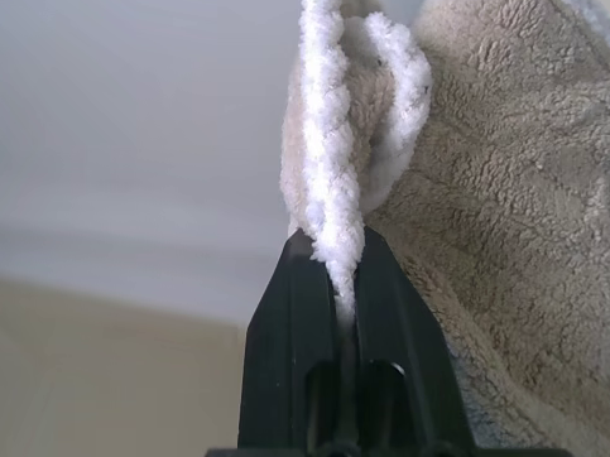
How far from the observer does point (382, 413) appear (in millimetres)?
86

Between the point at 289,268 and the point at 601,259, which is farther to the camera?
the point at 601,259

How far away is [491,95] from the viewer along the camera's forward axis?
13.9 centimetres

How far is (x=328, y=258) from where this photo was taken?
0.103m

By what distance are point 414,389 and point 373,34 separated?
0.085 metres

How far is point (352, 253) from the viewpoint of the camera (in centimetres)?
10.4

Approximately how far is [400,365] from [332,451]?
0.021 m

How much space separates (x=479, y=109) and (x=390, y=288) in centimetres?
6.9

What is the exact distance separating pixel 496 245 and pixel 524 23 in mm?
63

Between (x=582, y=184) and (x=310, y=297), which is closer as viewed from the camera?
(x=310, y=297)

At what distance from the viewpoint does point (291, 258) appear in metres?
0.104

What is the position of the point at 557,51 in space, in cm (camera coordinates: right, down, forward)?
(7.2, -5.1, 14.1)

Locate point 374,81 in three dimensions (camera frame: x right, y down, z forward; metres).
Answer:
(0.017, -0.035, 0.119)

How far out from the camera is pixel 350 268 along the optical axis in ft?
0.336

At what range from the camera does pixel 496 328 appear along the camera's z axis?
13.7cm

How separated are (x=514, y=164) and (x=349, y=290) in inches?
2.80

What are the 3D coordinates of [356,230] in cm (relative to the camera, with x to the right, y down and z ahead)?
(1.1, 0.0, 10.6)

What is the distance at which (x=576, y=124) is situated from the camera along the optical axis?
0.143m

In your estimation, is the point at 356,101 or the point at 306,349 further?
the point at 356,101

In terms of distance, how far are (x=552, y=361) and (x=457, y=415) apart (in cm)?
7.6

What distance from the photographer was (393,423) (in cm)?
8.3
